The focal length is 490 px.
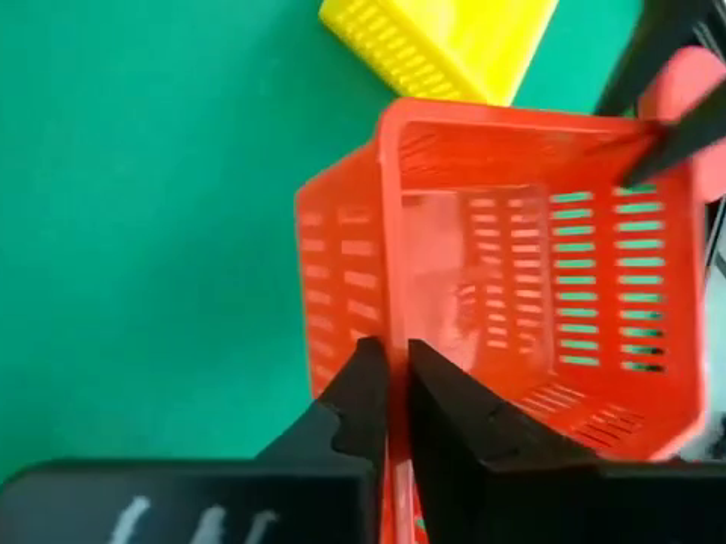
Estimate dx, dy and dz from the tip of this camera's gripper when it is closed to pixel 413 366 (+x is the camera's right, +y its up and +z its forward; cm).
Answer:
(0.3, 0.2, -1.9)

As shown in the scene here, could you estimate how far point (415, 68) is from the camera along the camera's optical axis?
27.0 centimetres

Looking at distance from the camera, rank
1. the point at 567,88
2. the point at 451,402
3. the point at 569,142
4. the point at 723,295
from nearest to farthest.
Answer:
the point at 451,402
the point at 569,142
the point at 567,88
the point at 723,295

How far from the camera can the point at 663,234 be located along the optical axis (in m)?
0.186

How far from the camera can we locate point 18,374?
19.8 cm

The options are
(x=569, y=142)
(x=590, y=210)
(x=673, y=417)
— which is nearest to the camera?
(x=569, y=142)

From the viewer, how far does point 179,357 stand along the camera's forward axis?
23.3 cm

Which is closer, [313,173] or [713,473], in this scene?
[713,473]

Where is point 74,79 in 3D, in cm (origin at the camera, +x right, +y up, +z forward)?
(-12.9, 8.6, 21.2)

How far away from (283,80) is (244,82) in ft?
0.074

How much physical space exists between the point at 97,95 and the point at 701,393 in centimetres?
27.5

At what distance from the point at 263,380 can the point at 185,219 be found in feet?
0.299

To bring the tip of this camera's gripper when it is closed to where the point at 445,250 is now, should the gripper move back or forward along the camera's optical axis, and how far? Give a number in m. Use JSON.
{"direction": "forward", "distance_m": 0.091}

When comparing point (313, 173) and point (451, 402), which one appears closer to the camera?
point (451, 402)

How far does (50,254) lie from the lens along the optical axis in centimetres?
20.6

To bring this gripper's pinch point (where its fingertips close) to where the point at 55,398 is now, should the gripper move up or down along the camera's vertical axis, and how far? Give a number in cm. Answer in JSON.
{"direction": "down", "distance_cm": 3.6}

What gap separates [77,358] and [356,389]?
0.183 m

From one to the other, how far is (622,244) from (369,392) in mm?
160

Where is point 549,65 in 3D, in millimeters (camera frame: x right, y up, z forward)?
(146, 162, 388)

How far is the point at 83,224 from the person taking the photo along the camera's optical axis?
0.213 m

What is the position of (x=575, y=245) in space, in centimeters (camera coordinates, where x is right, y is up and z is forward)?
(8.9, 1.1, 20.9)

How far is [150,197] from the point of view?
8.98 inches

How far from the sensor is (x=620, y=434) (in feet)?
0.585

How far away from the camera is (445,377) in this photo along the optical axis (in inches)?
3.32

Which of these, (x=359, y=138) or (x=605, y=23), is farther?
(x=605, y=23)

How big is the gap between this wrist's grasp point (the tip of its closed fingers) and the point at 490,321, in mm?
111

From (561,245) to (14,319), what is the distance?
0.234 metres
